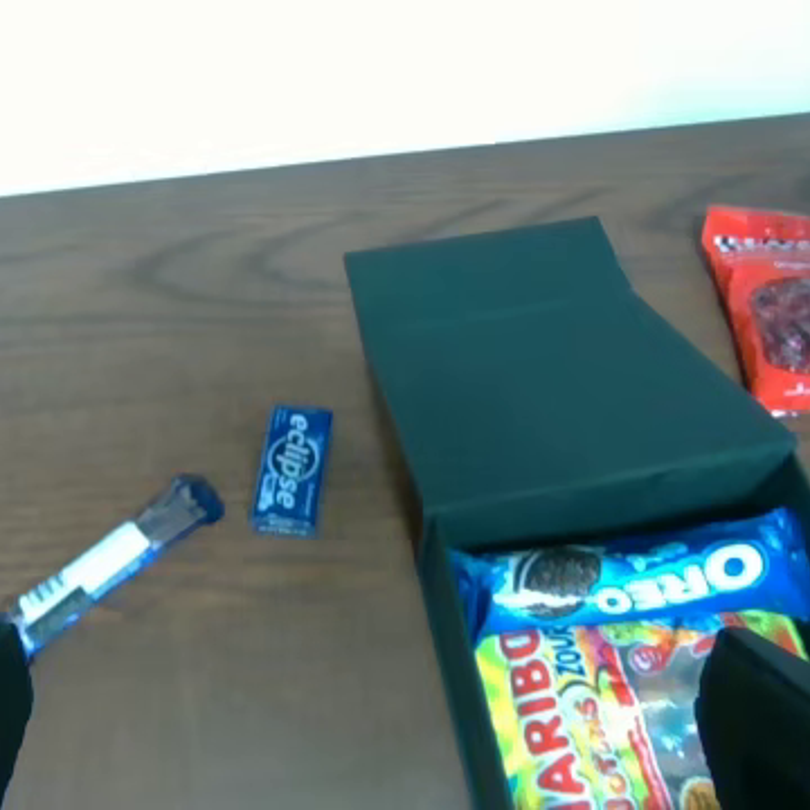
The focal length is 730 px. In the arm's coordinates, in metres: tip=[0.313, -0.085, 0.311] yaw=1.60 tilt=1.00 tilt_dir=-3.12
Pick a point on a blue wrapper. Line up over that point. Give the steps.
Blue wrapper: at (298, 430)
Spot straight below the gripper: (346, 799)
Gap right in the image ≈ -0.033 m
Gap up in the image ≈ 0.199 m
Image right, in the arm's axes = (cos(yaw), sin(yaw)) = (cos(1.60), sin(1.60)) = (-0.029, 1.000)
Image up, in the arm's axes = (-sin(yaw), cos(yaw)) = (-1.000, -0.029)
Move = gap right * image right + gap up * image up = -0.033 * (-0.029, 1.000) + 0.199 * (-1.000, -0.029) = (-0.198, -0.039) m
Goal = tip + move = (0.313, -0.085) + (-0.198, -0.039) = (0.115, -0.124) m
Distance to move = sqrt((-0.198)^2 + (-0.039)^2) = 0.202 m
Lined up to begin with (within 0.02 m)? 0.202 >= 0.02, so no
